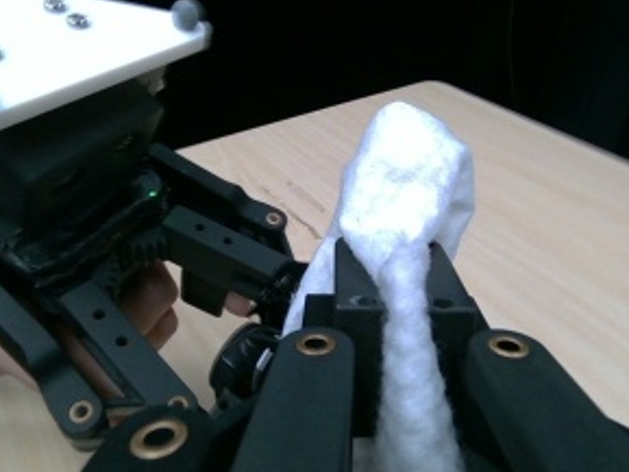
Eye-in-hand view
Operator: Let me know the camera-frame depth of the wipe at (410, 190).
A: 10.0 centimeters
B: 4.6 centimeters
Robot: A
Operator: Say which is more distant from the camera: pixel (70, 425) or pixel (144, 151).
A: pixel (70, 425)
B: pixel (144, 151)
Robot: B
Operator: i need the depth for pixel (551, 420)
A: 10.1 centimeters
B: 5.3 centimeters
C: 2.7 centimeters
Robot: B
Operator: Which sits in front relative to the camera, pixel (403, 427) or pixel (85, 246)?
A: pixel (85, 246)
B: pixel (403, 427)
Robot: B
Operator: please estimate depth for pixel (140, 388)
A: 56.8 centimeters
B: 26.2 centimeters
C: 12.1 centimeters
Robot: C
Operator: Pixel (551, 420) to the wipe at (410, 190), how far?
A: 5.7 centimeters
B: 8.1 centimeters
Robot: A
